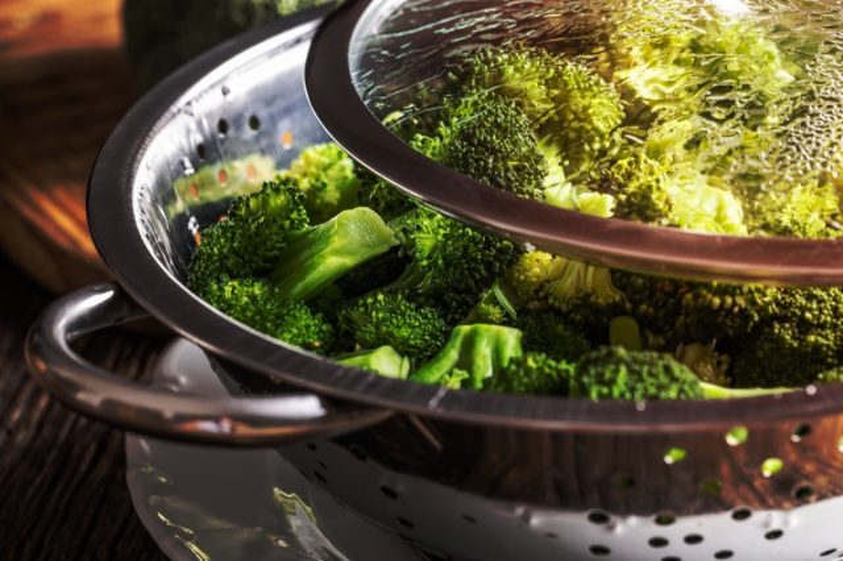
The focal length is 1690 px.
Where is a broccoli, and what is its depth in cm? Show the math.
Position in the image: (281, 260)
Edge pixels: (189, 283), (391, 233)
Size in pixels = √((391 − 189)² + (283 − 233)²) = 208 px
True size ≈ 5.6 cm
Depth = focal length × true size / size in pixels = 1690 × 5.6 / 208 = 45.5 cm
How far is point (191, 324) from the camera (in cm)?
38.4
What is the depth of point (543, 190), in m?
0.414
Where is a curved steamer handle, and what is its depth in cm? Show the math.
Position in the image: (166, 402)
Edge pixels: (27, 339), (385, 418)
Size in pixels = √((385 − 27)² + (418 − 339)²) = 367 px
True size ≈ 7.9 cm
Depth = focal length × true size / size in pixels = 1690 × 7.9 / 367 = 36.4 cm
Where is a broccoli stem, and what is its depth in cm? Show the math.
Position in the image: (329, 252)
Edge pixels: (273, 283), (382, 221)
Size in pixels = √((382 − 273)² + (283 − 221)²) = 125 px
True size ≈ 3.3 cm
Depth = focal length × true size / size in pixels = 1690 × 3.3 / 125 = 44.6 cm
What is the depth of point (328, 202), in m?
0.495
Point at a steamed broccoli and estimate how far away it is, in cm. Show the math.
Position in the image: (647, 378)
Edge pixels: (576, 370), (787, 389)
Size in pixels = √((787 − 576)² + (389 − 370)²) = 212 px
True size ≈ 4.7 cm
Depth = focal length × true size / size in pixels = 1690 × 4.7 / 212 = 37.5 cm
